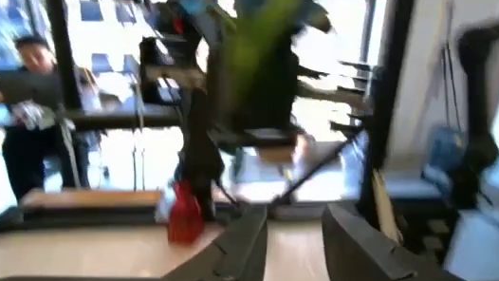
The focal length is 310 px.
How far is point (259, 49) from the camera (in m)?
0.181
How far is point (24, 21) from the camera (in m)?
2.591
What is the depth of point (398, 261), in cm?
6.5
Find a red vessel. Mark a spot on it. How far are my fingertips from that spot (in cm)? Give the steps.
Where the fingertips would meet: at (297, 216), depth ≈ 11.0 cm
Red vessel: at (183, 215), depth ≈ 54.8 cm
Forward = object depth − fingertip depth = 54.8 − 11.0 = 43.8 cm
Right of the fingertips ≈ -16.3 cm
Down from the fingertips ≈ 7.4 cm
Distance = √(forward² + right² + down²) = √(43.8² + (-16.3)² + 7.4²) = 47.3 cm
